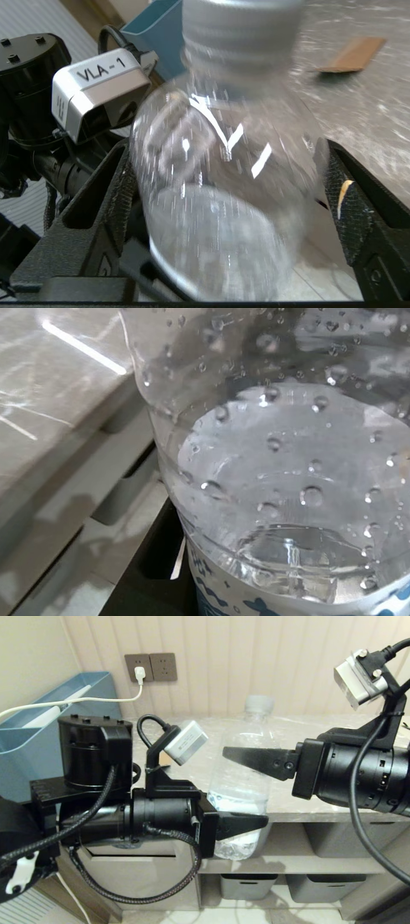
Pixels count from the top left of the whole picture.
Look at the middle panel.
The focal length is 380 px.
[request] please estimate depth for point 66,333
1. 0.767m 2. 0.381m
[reply] 2
[request] I'd like the distance from the camera to point 118,390.
1. 0.368m 2. 0.104m 3. 0.196m
[reply] 1
[request] What distance separates point 118,390 from point 72,354?
1. 0.077m 2. 0.050m
[reply] 2
[request] Tell me how far it is between point 20,380 and point 88,396.
1. 0.110m 2. 0.051m 3. 0.237m 4. 0.024m
[reply] 2
